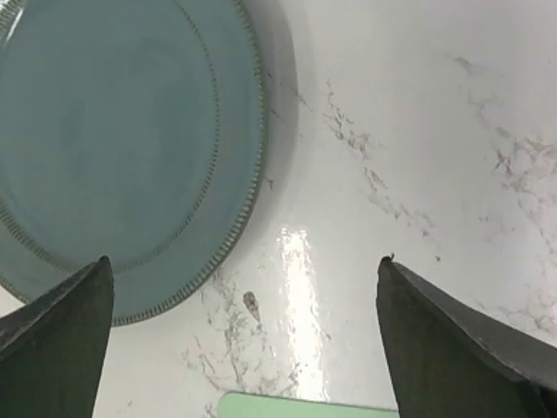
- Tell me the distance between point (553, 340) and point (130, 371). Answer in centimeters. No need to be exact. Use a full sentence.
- In the real scene, point (553, 340) and point (130, 371) are separated by 22 cm, point to point.
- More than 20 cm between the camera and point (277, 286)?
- yep
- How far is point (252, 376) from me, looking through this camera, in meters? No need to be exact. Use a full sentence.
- Point (252, 376) lies at roughly 0.29 m from the camera.
